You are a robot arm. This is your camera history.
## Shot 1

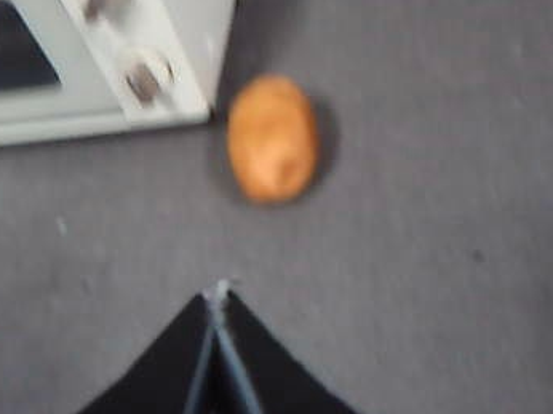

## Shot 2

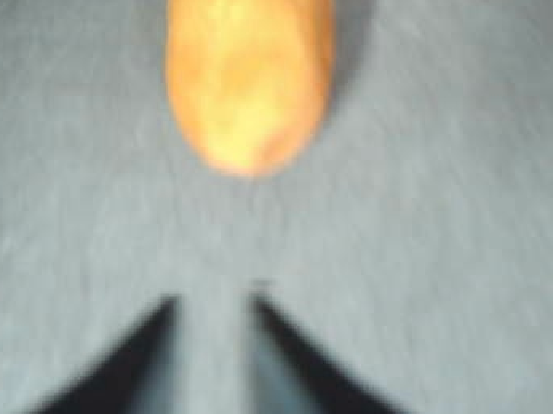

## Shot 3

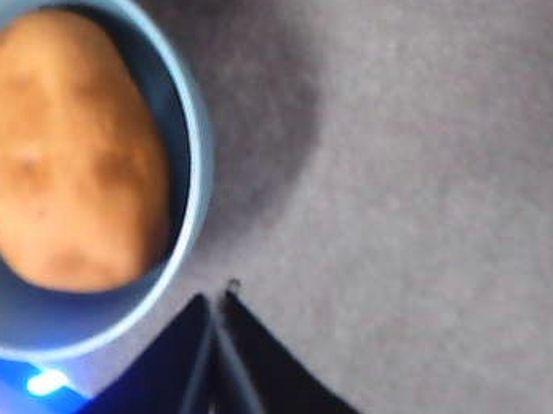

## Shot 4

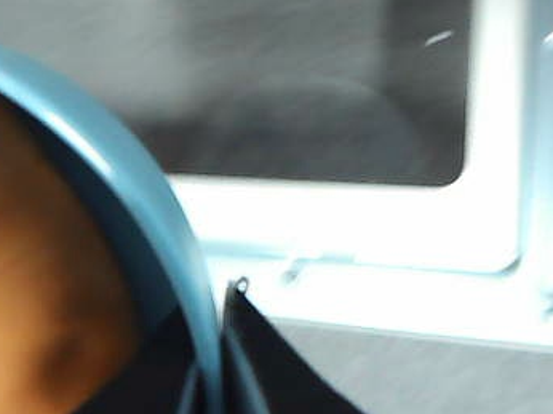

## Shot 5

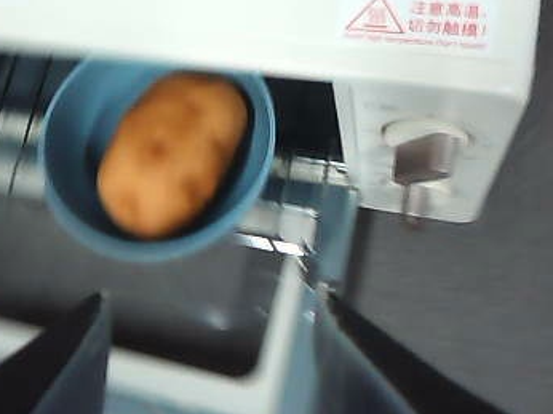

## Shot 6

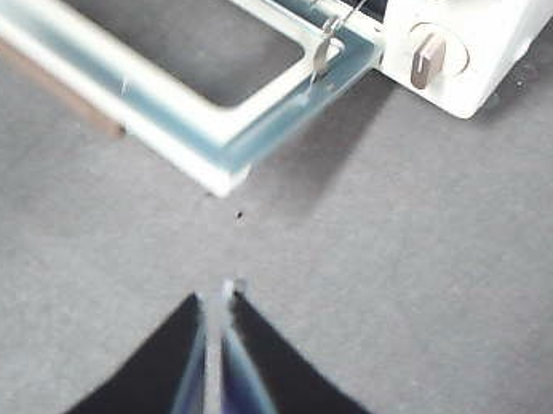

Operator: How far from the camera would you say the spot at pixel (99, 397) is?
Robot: around 9.0 cm
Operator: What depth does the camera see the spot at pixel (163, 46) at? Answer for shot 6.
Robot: around 50.4 cm
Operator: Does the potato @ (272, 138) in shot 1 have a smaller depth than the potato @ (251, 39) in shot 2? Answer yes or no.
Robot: no
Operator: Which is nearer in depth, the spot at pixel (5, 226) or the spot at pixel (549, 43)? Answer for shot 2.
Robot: the spot at pixel (549, 43)
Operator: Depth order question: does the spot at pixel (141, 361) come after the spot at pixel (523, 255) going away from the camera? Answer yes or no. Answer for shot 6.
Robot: no
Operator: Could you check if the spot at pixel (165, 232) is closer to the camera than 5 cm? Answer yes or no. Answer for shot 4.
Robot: no
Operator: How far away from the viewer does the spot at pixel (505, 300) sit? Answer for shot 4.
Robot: around 21.5 cm
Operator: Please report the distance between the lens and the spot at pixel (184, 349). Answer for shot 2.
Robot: around 29.5 cm
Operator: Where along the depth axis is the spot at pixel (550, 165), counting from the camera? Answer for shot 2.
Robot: around 26.9 cm
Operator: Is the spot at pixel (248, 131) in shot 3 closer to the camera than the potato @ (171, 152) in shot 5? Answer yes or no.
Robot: yes
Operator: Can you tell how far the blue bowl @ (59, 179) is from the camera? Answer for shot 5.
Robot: around 35.7 cm
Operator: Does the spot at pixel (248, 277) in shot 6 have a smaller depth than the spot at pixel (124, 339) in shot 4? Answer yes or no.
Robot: no
